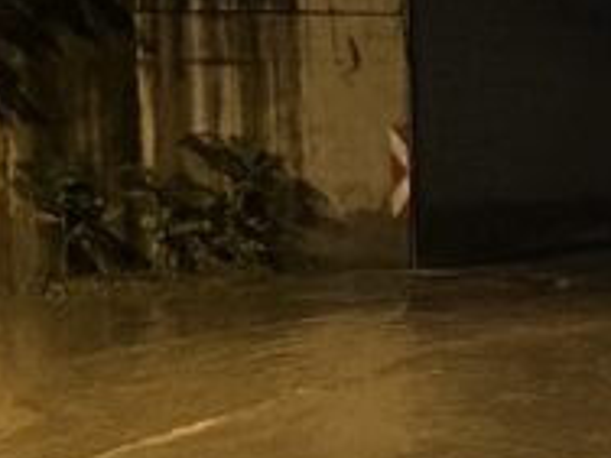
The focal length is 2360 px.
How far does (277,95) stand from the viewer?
75.8 ft

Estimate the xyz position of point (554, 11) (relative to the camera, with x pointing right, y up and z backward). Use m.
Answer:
(2.76, 2.44, -26.34)

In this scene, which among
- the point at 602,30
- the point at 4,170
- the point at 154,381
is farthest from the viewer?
the point at 602,30

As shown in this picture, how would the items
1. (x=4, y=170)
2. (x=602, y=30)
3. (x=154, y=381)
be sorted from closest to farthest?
(x=154, y=381)
(x=4, y=170)
(x=602, y=30)

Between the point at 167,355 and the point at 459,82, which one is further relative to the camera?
the point at 459,82

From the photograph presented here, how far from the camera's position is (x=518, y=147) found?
84.0 feet

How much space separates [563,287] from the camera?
21.9 meters

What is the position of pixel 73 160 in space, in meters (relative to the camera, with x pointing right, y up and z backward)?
(-2.14, 0.63, -22.64)

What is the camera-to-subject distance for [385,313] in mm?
19327

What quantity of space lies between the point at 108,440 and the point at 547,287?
32.5ft

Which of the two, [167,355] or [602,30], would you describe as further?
[602,30]

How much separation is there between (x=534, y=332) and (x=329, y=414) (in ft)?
14.9

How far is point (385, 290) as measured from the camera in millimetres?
21485

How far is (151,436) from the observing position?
12.6 m

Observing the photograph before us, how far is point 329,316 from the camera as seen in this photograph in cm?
1911

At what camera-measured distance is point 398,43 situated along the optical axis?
75.3 ft

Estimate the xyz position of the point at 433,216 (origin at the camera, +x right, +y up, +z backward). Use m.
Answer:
(1.28, 0.13, -23.69)

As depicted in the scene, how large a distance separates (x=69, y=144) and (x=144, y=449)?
1082cm

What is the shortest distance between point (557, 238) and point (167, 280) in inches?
239

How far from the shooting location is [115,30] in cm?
2287

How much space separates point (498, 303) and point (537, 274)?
11.2ft

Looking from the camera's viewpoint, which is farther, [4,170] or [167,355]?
[4,170]

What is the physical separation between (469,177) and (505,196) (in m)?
0.97
